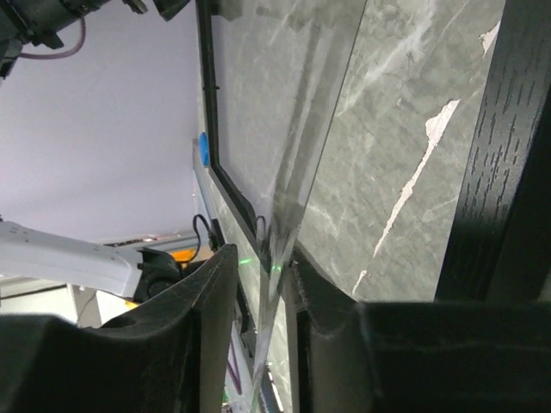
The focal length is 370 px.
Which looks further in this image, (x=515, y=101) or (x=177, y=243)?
(x=177, y=243)

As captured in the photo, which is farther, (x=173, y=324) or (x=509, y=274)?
(x=509, y=274)

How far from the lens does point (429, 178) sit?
0.530 feet

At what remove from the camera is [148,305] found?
86mm

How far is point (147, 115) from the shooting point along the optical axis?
0.69 meters

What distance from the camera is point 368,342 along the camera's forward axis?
3.4 cm

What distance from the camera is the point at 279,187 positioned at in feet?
1.12

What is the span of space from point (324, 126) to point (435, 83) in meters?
0.10

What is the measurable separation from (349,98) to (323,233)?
0.332 feet

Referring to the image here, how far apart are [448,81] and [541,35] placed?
5.9 centimetres

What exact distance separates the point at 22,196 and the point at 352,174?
73.7cm

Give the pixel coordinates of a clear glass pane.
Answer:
(282,103)

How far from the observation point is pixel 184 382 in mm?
68

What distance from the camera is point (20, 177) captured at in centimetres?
69.2

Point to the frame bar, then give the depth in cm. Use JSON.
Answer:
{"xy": [541, 146], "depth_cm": 9.2}

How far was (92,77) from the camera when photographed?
1.986 feet

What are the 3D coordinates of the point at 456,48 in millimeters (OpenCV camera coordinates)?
(67, -59, 137)

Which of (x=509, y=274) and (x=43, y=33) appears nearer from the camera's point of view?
(x=509, y=274)

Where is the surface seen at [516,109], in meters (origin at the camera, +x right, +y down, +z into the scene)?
(0.061, -0.025, 0.094)
